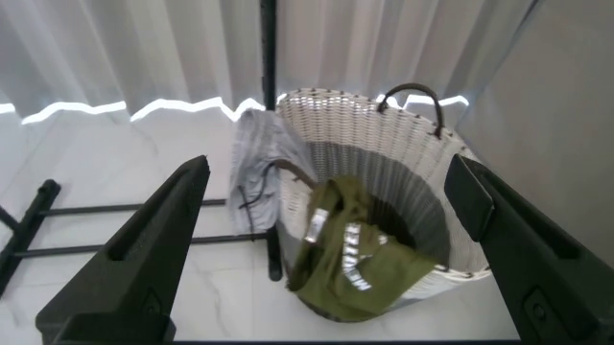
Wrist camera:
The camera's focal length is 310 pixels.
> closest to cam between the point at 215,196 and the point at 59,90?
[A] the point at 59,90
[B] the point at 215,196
B
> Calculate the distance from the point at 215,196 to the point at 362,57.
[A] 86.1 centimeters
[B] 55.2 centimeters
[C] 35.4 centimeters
A
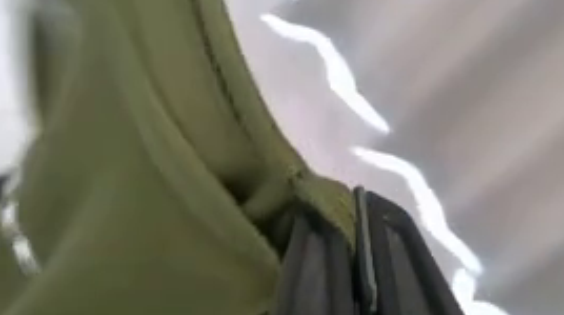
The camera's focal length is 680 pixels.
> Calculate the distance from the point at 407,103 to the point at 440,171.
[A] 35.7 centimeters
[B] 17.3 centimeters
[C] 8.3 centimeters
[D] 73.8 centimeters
B
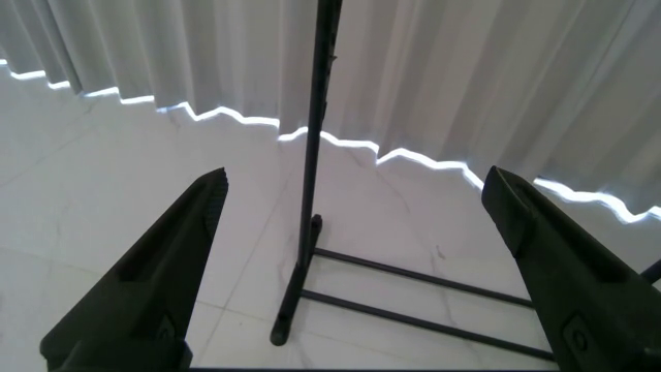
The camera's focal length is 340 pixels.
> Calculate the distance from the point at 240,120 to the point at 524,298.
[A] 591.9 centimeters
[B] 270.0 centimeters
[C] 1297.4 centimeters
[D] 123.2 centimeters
D
